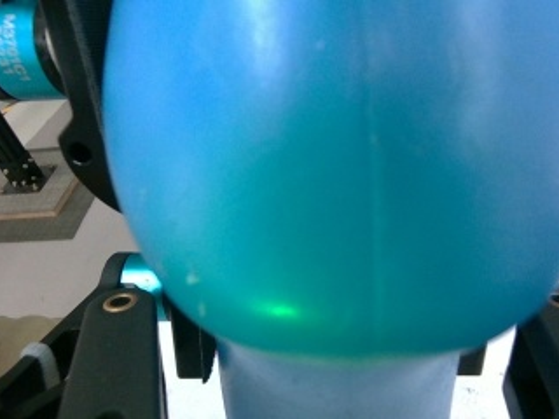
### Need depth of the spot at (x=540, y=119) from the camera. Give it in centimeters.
4.7 centimeters.

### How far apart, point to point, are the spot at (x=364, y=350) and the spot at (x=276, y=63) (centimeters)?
3.9 centimeters.

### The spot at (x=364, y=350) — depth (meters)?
0.052 meters.

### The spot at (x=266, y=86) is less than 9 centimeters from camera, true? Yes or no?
Yes.

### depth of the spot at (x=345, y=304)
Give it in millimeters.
50 millimeters.

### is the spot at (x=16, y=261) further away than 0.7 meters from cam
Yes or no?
Yes.

